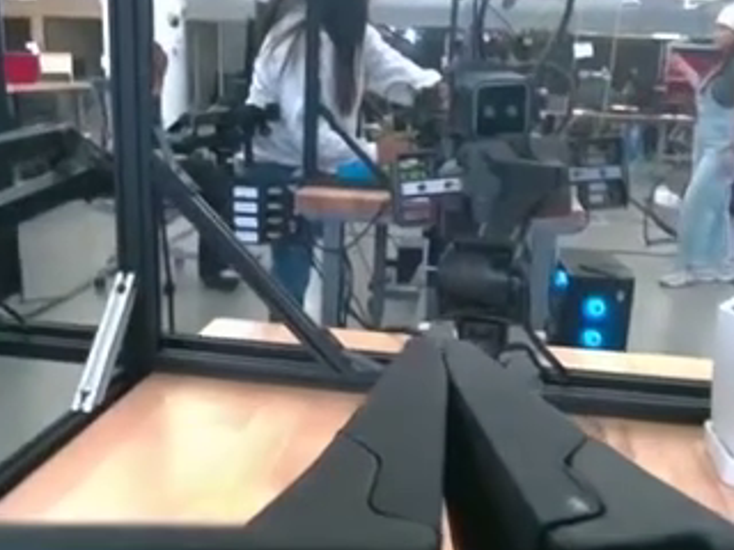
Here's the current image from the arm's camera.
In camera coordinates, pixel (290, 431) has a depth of 0.793 metres.
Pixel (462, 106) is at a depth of 0.604 metres.
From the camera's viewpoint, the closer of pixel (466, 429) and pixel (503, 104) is pixel (466, 429).
